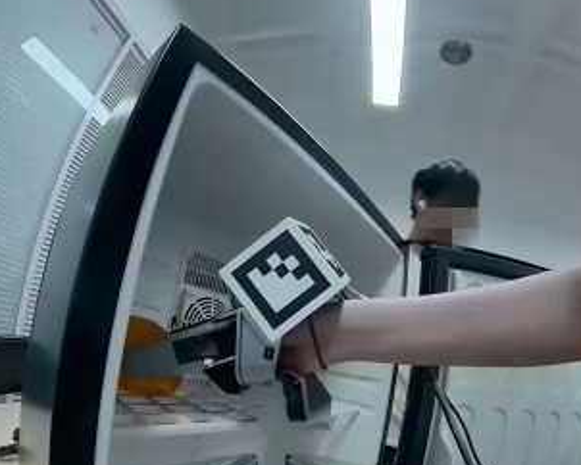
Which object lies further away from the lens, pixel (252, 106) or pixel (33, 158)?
Pixel (33, 158).
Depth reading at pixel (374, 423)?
34.0 centimetres.
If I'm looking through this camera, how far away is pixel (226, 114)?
21.0 centimetres.
